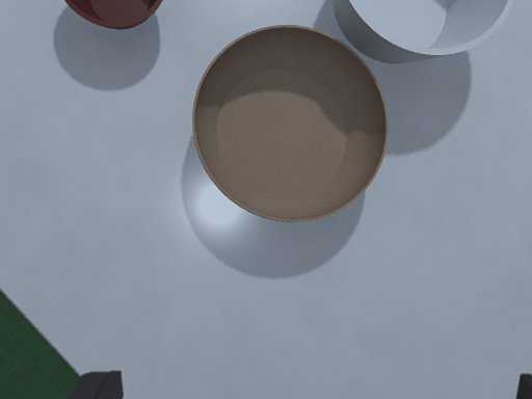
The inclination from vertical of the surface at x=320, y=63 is 33°.
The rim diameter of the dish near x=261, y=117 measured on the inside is 5.7 inches.
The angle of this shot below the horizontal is 80°.
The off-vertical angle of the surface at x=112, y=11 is 90°.
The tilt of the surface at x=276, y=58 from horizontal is 52°.
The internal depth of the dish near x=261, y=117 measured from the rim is 1.7 inches.
